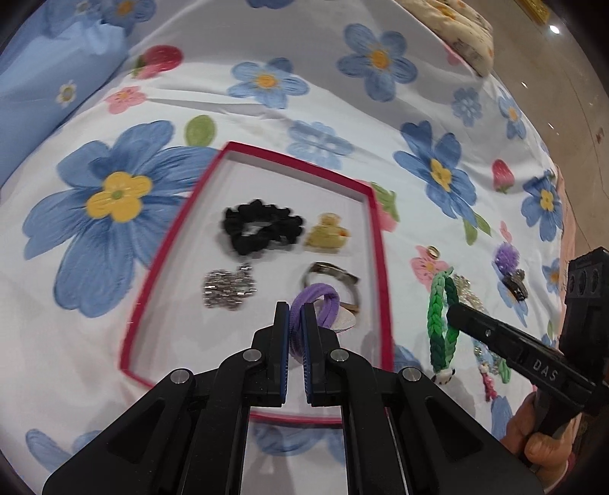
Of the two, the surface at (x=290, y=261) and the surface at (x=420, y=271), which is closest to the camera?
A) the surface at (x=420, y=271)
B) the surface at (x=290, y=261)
B) the surface at (x=290, y=261)
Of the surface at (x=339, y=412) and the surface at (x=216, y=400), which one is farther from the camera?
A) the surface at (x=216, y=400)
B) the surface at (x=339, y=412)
B) the surface at (x=339, y=412)
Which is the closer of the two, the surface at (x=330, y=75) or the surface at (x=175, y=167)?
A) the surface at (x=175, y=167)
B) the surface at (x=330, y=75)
A) the surface at (x=175, y=167)
